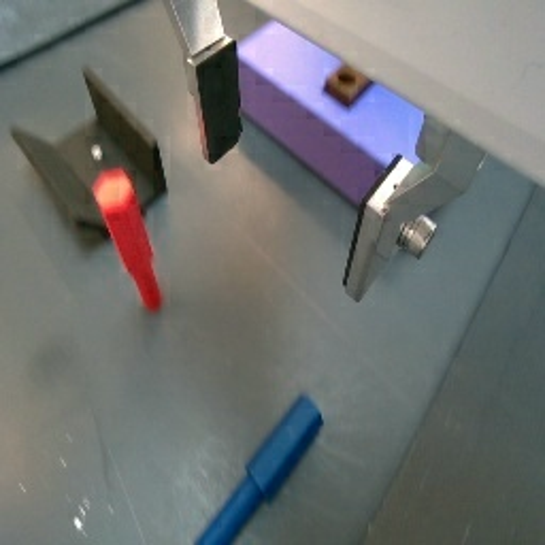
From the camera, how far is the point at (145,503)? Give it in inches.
~8.5in
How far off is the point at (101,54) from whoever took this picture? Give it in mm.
~431mm
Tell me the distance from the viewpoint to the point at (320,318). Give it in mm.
~280mm
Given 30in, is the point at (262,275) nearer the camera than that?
yes
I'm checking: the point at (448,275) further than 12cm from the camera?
yes
